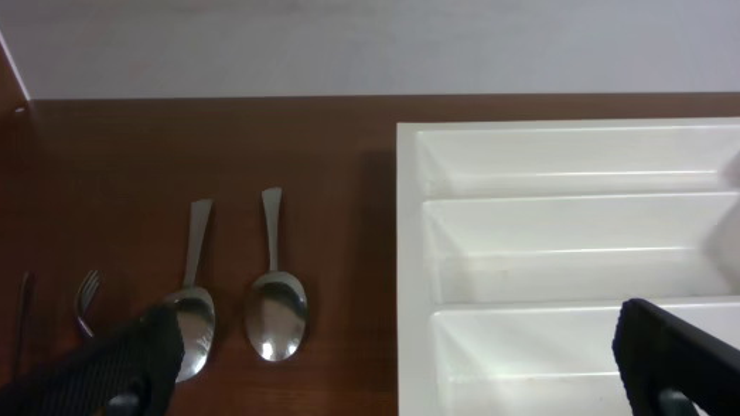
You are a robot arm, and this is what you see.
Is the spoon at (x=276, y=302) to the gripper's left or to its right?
Left

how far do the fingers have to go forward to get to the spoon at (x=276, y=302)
6.3 in

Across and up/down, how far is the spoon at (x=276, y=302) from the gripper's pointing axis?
3.2 in left; 5.6 in down

